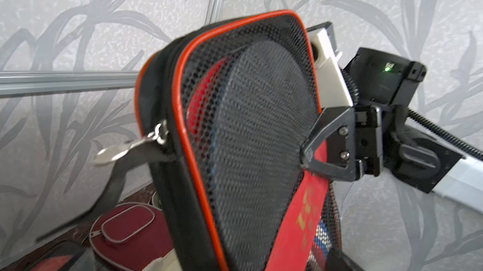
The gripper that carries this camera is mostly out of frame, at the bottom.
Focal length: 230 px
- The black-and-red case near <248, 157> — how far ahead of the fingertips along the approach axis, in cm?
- 4.6 centimeters
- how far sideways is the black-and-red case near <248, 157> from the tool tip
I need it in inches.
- right 0.9 inches
